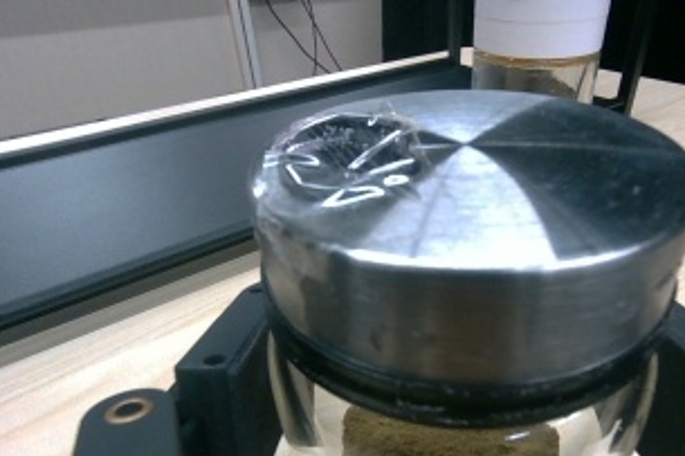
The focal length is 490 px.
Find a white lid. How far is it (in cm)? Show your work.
Pixel: (526, 28)
Edges: (475, 29), (603, 29)
Size in the image = 603 - 475 = 128 px
Real size ~ 5.2 cm
Depth = focal length * real size / size in the image = 490 * 5.2 / 128 = 19.9 cm
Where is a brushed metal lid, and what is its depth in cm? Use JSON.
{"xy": [475, 216], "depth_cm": 5.8}
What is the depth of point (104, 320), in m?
0.191
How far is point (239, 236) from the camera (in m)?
0.219
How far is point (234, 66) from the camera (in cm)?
153.4
